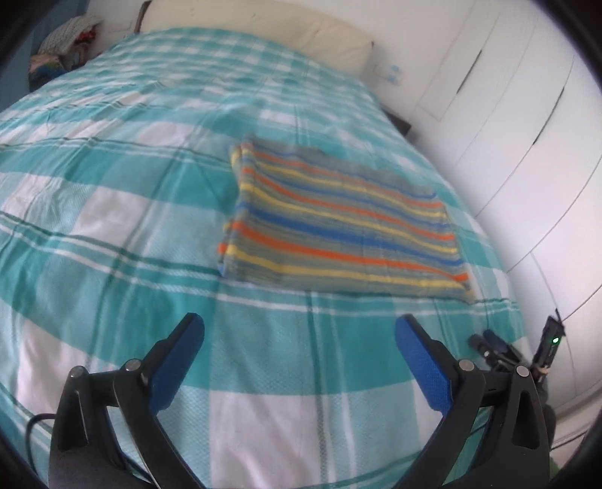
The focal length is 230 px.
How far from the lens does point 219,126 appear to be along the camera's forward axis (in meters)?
0.331

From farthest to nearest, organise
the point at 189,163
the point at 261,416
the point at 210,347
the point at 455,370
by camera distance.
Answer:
the point at 189,163 > the point at 210,347 > the point at 261,416 > the point at 455,370

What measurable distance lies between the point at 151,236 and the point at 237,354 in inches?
5.14

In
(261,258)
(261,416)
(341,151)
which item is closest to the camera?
(261,416)

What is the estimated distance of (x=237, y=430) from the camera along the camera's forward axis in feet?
0.368

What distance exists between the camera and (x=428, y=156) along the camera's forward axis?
1459mm

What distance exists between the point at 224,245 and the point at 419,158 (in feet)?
2.239

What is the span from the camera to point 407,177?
1.515 feet

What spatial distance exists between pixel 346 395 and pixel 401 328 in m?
0.092

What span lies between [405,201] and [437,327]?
232mm

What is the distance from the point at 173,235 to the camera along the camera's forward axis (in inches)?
7.55

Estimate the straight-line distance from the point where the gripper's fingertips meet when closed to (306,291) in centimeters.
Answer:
7.1

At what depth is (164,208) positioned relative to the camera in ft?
0.682

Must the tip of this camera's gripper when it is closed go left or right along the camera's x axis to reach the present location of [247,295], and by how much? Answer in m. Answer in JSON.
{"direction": "left", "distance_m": 0.040}

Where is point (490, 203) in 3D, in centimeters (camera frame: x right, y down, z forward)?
(107.2, -25.0, 94.9)

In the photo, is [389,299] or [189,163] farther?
[189,163]

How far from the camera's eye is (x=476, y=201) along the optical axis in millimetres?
1043

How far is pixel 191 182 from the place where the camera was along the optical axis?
23.9 cm

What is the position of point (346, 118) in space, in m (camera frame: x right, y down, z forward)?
(0.148, -0.396, 0.618)

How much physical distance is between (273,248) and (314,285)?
0.165ft

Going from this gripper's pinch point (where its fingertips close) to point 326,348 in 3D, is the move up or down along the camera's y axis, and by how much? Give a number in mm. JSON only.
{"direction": "down", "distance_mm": 45}

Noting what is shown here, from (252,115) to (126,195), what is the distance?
305 millimetres

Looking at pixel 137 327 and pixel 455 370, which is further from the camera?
pixel 137 327

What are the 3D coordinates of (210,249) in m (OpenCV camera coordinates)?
(-0.077, 0.001, 0.195)

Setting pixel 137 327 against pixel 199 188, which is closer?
pixel 137 327

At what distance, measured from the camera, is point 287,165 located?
1.023 ft

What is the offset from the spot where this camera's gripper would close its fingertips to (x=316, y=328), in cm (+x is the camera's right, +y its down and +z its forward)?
(1.5, 3.1, 5.2)
